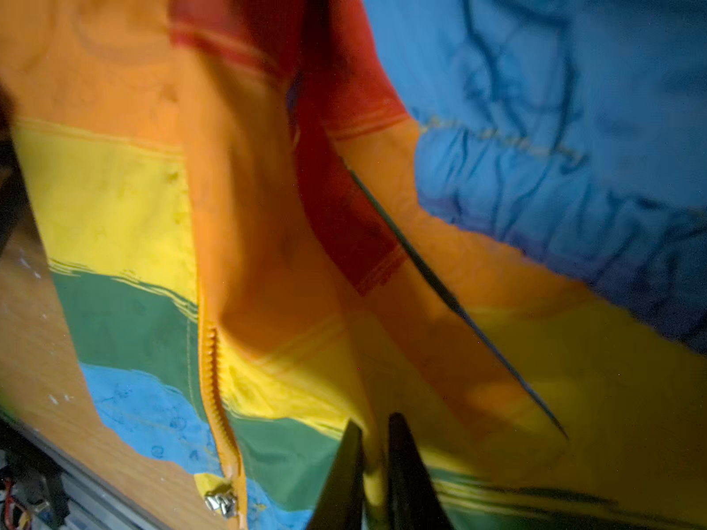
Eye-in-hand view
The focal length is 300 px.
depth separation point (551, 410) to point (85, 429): 0.162 meters
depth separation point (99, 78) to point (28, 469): 0.176 meters
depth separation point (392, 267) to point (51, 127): 0.033 meters
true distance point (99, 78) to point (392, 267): 0.120 meters
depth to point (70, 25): 0.107 meters
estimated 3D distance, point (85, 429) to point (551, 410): 0.320 meters
